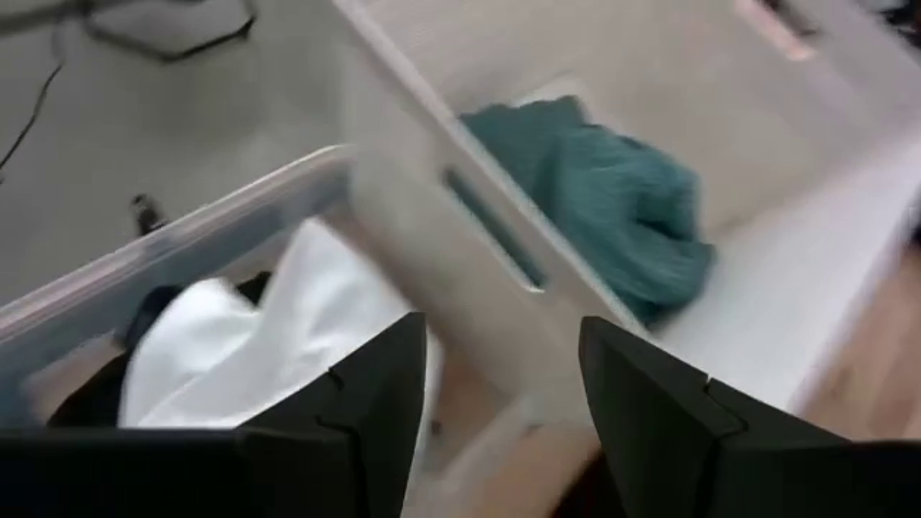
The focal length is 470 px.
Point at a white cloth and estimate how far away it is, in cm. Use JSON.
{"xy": [228, 354], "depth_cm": 20.8}
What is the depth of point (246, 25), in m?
1.528
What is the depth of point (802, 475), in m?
0.046
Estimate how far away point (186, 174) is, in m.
1.282
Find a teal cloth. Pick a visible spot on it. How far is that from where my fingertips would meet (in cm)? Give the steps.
Where the fingertips would meet: at (507, 344), depth ≈ 11.0 cm
Teal cloth: at (609, 187), depth ≈ 34.0 cm
Ahead = object depth − fingertip depth = 34.0 − 11.0 = 23.0 cm
Right of the fingertips ≈ 9.6 cm
Down from the fingertips ≈ -7.4 cm
Distance = √(ahead² + right² + down²) = √(23.0² + 9.6² + (-7.4)²) = 26.0 cm
